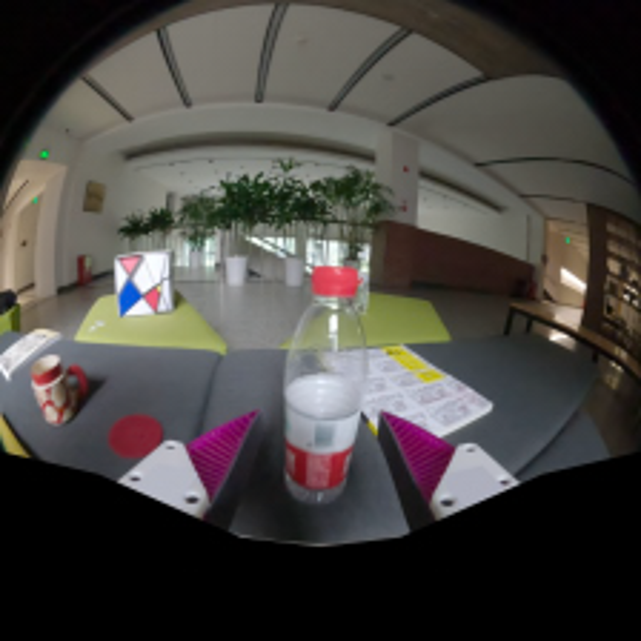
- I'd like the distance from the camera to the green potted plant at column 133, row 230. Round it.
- I'd estimate 4.42 m.
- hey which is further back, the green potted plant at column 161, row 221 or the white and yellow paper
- That would be the green potted plant.
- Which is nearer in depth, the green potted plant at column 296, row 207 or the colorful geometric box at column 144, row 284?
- The colorful geometric box is nearer.
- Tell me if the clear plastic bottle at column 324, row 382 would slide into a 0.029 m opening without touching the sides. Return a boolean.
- false
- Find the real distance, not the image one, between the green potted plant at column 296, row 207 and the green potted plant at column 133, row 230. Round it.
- Estimated: 4.29 m.
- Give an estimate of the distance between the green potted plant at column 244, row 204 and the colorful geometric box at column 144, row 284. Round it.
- It's about 2.89 m.
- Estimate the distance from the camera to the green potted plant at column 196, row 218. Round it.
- Its depth is about 4.99 m.
